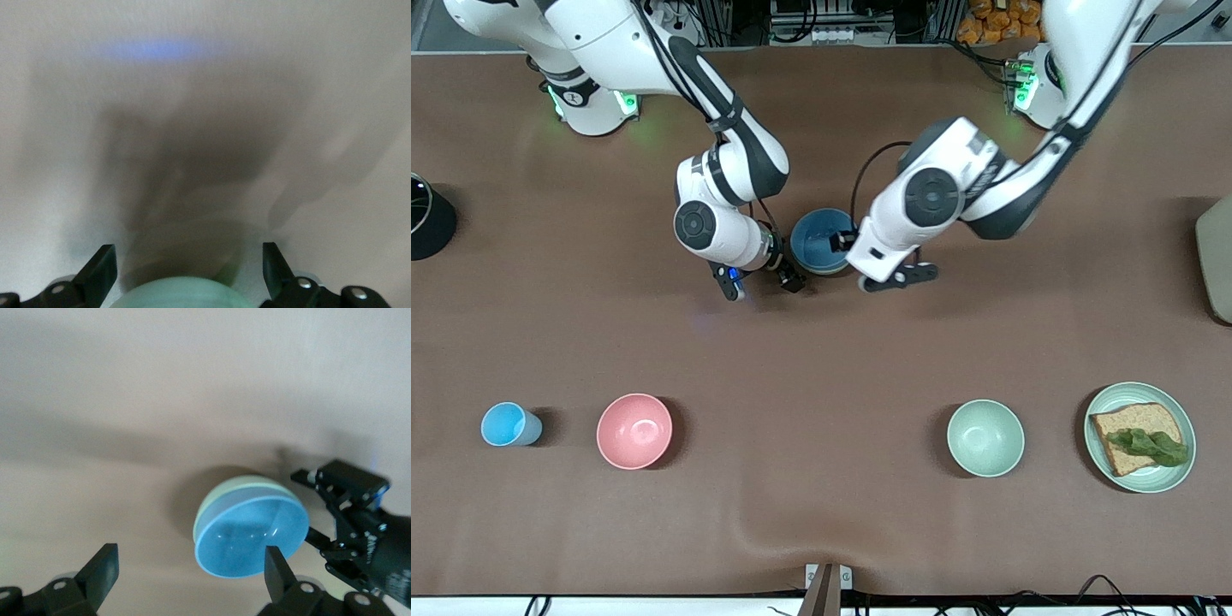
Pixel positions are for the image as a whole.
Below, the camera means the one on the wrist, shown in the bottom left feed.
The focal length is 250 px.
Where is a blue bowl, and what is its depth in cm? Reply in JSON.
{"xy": [251, 538], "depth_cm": 33.0}
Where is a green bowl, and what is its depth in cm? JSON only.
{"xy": [206, 500], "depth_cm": 27.5}
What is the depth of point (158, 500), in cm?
32.5
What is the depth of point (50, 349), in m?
0.236
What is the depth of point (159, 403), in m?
0.269
